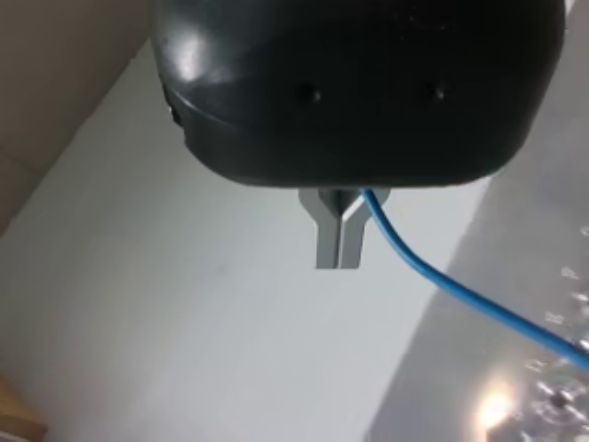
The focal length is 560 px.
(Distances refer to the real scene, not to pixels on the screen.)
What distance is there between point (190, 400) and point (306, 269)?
36.6 centimetres

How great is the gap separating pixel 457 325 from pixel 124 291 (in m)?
1.372

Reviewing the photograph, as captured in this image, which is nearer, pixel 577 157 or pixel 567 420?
pixel 567 420

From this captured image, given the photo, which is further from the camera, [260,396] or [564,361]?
[260,396]

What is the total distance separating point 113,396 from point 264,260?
0.471 m

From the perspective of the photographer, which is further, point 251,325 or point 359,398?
point 251,325

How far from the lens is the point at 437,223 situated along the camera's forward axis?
107.0 centimetres

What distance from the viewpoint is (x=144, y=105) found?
205.3cm

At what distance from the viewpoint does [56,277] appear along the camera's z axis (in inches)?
67.11

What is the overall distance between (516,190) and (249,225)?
1.145 metres

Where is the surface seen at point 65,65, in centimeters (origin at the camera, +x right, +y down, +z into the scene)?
(-87.4, -59.3, 216.1)

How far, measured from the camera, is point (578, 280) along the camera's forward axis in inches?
8.56

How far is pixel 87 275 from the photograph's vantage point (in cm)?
162.8

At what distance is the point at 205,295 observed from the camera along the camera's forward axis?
1320 millimetres

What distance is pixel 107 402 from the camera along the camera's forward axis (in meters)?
1.284

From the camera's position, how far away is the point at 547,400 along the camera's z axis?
199mm

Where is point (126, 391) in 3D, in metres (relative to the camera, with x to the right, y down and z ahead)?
(-0.387, 0.391, 1.276)

